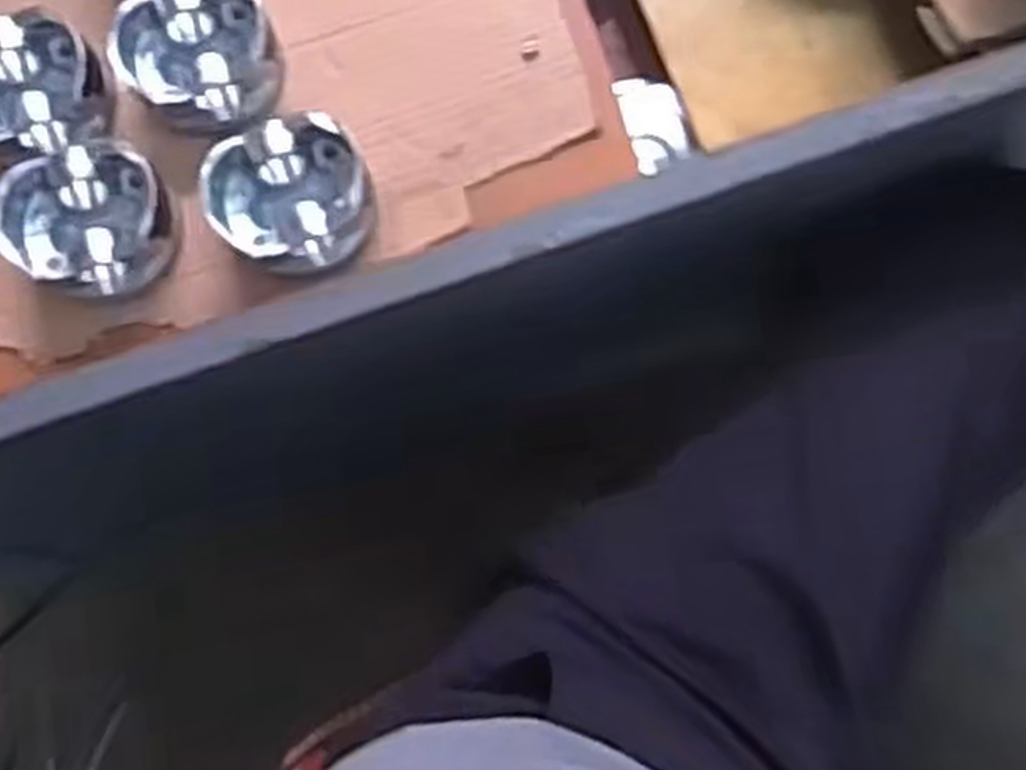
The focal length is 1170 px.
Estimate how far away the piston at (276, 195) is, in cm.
65.8
